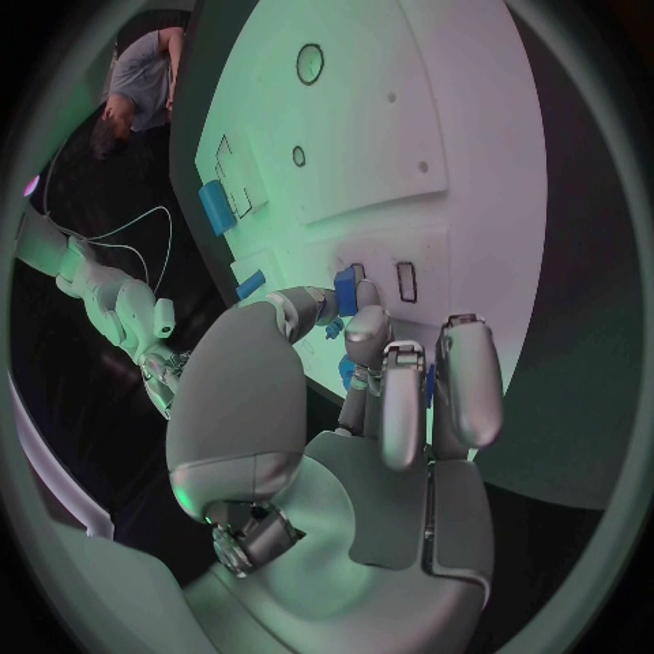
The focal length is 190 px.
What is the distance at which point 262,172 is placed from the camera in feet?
0.469

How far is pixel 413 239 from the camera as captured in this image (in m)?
0.092

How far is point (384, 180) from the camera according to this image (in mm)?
84

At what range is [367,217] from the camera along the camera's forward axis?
4.27 inches

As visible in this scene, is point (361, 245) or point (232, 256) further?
point (232, 256)

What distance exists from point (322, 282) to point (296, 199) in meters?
0.062

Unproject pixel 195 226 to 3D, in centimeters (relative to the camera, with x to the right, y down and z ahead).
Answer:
(-32.4, -19.4, 35.8)

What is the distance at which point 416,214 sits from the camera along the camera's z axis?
0.088 m

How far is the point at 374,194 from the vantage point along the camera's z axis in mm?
92

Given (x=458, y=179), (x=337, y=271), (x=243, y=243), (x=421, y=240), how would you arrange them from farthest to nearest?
(x=243, y=243)
(x=337, y=271)
(x=421, y=240)
(x=458, y=179)

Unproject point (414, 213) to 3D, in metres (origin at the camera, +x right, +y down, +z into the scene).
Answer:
(0.047, -0.050, 0.088)

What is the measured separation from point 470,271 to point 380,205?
0.197 feet

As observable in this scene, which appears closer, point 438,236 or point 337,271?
point 438,236

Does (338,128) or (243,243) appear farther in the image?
(243,243)

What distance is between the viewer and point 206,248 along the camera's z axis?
377 mm

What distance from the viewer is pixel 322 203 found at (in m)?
0.117

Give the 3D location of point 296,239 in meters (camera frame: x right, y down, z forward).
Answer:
(-0.030, -0.065, 0.164)

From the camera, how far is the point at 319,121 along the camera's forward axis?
84 mm

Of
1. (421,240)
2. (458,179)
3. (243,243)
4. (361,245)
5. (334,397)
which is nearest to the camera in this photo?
(458,179)

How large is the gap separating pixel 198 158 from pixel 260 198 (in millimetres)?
178

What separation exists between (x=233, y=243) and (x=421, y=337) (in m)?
0.278
